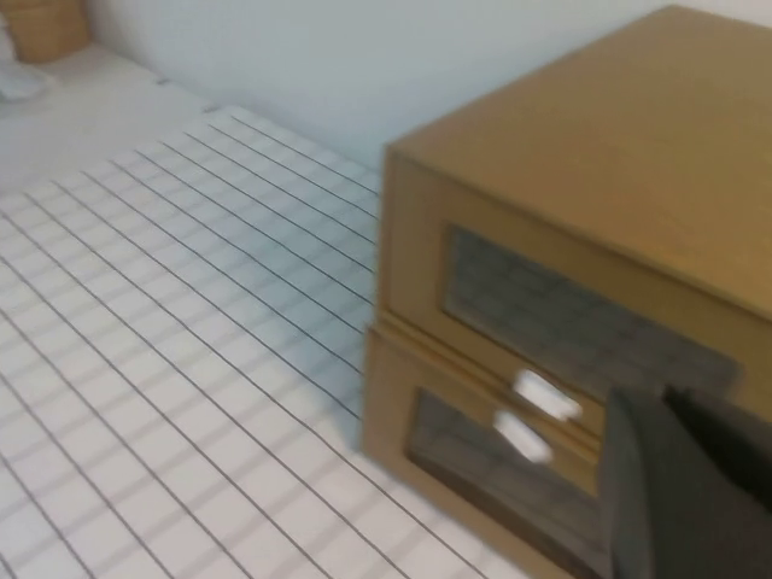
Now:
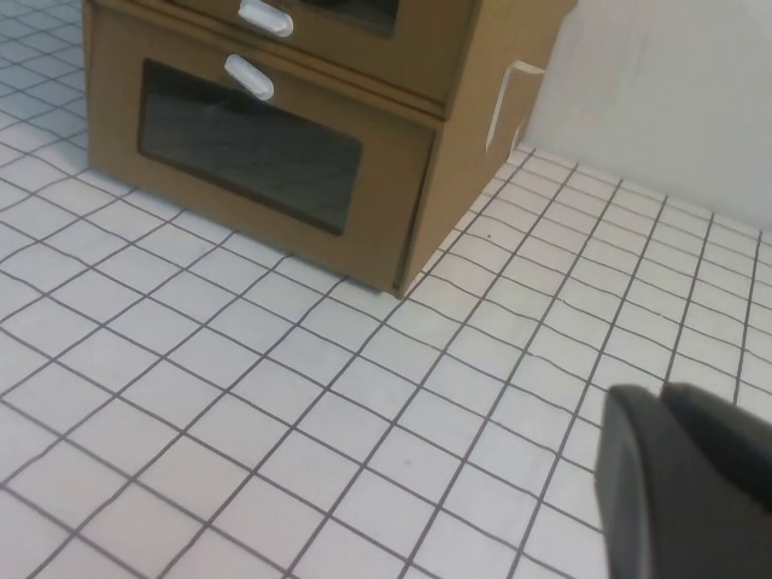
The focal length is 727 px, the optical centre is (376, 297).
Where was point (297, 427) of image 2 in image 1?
out of view
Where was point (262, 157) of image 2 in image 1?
[529, 500]
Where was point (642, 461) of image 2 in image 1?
on the gripper
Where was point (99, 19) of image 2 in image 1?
[377, 343]
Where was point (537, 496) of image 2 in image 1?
out of view
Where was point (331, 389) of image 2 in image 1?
out of view
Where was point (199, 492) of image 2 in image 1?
out of view
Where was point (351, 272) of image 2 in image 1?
out of view
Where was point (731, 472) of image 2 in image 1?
on the gripper
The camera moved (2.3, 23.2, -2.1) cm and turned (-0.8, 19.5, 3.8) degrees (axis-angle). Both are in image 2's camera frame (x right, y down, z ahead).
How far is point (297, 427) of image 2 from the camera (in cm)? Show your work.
In image 1: out of view, so can't triangulate
Depth by eye ≈ 42.5 cm
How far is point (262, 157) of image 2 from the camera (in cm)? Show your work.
In image 1: (529, 500)
Lens distortion: small
Without the rotation = (529, 500) rotated by (0.8, -19.5, -3.8) degrees = (291, 484)
Shift in y = 484 − 157 = 327 px
Pixels from centre = 484 − 297 = 187 px
Depth = (focal length × move down − pixels from centre × move ahead) ÷ shift = (727 × 23.2 − 187 × (-2.1)) ÷ 327 = (16866.4 − (-392.7)) ÷ 327 = 17259.1 ÷ 327 = 52.8 cm
